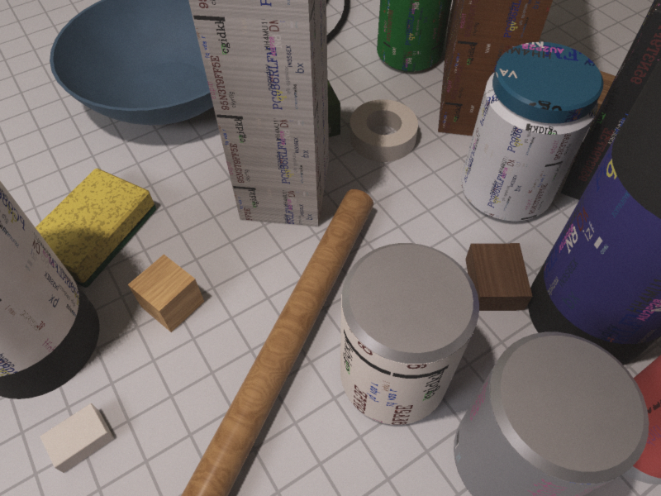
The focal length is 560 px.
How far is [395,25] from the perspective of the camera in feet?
1.732

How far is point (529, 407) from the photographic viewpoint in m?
0.263

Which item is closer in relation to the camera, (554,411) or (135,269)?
(554,411)

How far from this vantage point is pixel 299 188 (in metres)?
0.422

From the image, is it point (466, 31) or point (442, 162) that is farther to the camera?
point (442, 162)

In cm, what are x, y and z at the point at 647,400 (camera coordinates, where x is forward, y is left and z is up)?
(30.5, -17.3, -8.3)

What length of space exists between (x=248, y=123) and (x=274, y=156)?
1.32 inches

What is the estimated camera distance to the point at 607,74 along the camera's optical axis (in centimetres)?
52.1

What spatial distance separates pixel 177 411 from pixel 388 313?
174mm

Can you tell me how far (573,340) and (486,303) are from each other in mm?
125

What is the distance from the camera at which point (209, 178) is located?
491 mm

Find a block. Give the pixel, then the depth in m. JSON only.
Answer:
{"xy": [167, 293], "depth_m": 0.388}

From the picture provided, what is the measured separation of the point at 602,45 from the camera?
0.593 metres

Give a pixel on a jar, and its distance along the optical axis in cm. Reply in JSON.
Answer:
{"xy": [530, 129], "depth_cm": 37.7}

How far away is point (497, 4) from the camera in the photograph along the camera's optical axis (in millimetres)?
410

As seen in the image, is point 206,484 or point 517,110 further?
point 517,110

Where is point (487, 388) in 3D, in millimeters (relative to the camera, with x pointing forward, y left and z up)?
(280, -79, -70)

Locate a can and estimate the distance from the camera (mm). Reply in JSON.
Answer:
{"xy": [404, 330], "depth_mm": 286}

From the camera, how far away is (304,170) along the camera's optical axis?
15.96 inches

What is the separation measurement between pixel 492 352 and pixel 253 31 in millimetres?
266
